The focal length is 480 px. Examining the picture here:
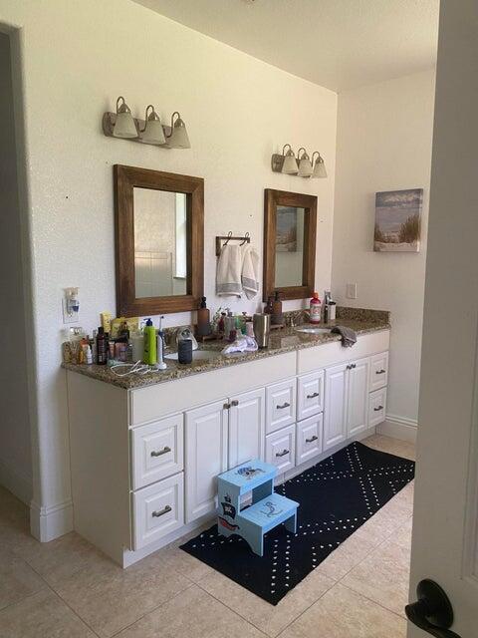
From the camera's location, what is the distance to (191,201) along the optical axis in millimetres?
2916

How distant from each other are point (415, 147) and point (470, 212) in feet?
10.7

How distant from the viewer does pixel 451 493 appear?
0.69 meters

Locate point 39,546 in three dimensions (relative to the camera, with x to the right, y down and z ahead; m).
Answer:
(-1.00, 1.14, 2.41)

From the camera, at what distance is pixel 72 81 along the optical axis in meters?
2.33

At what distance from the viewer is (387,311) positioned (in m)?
3.80

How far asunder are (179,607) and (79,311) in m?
1.44

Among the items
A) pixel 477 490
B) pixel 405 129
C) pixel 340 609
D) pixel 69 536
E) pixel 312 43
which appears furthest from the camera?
pixel 405 129

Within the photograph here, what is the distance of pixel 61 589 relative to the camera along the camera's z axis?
2102mm

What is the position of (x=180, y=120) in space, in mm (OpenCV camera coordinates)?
(-328, -1120, 2719)

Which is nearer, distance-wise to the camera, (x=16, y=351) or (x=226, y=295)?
(x=16, y=351)

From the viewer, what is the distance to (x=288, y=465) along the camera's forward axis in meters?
3.02

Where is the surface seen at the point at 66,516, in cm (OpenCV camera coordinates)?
(-90, 103, 252)

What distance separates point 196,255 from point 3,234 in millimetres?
1085

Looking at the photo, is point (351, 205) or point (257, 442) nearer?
point (257, 442)

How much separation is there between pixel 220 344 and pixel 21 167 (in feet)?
4.74

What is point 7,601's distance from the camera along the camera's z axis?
203cm

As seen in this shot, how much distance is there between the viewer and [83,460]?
96.4 inches

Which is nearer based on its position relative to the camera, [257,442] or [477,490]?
[477,490]

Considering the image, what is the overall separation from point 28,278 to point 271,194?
181cm

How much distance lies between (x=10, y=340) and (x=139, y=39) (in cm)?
180

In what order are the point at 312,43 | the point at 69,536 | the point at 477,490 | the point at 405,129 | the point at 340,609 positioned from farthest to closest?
the point at 405,129 > the point at 312,43 > the point at 69,536 > the point at 340,609 > the point at 477,490

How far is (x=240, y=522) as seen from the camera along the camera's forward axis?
7.85 feet
